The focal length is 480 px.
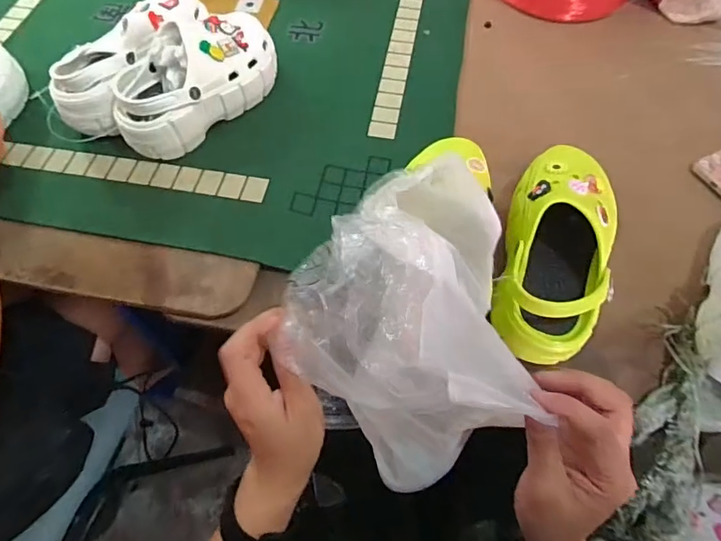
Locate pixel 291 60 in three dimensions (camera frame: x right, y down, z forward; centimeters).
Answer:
(-10.4, -31.6, 72.0)

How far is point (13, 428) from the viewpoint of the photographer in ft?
1.947

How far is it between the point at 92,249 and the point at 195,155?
0.176 meters

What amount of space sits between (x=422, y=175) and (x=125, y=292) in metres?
0.373

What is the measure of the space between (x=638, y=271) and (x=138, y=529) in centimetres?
105.4

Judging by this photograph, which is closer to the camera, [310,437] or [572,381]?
[572,381]

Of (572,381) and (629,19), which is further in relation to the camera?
(629,19)

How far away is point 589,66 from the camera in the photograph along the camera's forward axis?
71.5cm

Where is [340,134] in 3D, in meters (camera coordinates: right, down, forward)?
(-0.028, -0.190, 0.668)

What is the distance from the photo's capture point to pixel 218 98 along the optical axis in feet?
2.061

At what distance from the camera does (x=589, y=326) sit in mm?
464

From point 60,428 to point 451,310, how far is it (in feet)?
1.928

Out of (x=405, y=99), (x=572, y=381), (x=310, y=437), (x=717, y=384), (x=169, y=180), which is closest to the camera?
(x=572, y=381)

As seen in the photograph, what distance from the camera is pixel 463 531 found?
0.406 m

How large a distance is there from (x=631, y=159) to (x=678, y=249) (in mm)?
143

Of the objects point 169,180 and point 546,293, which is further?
point 169,180

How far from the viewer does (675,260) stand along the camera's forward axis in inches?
25.67

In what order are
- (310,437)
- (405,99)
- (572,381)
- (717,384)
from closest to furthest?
(572,381), (310,437), (717,384), (405,99)

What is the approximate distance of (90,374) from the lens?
26.43 inches

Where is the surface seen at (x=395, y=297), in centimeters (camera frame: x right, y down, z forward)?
(2.1, 1.6, 29.0)

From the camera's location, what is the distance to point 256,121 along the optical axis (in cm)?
66.7

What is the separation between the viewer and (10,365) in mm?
592

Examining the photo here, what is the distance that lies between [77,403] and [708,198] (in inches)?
34.47
